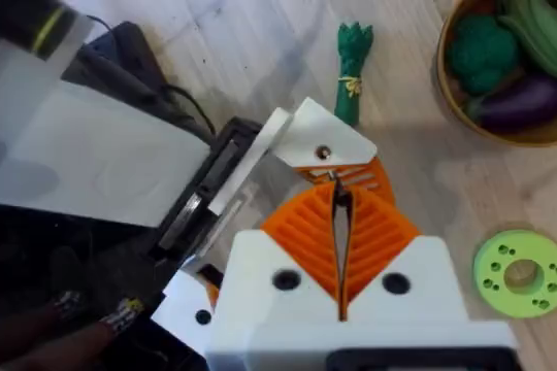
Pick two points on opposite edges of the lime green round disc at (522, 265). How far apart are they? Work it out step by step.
Real size ≈ 8.9 cm
Opposite edges: (522, 230), (522, 317)
Apparent size = 317 − 230 = 87 px
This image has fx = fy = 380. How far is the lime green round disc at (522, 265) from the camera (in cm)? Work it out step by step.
Distance = focal length × real size / apparent size = 380 × 8.9 / 87 = 38.9 cm
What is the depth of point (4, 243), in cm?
138.1
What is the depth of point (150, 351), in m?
1.376
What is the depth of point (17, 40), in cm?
12.7
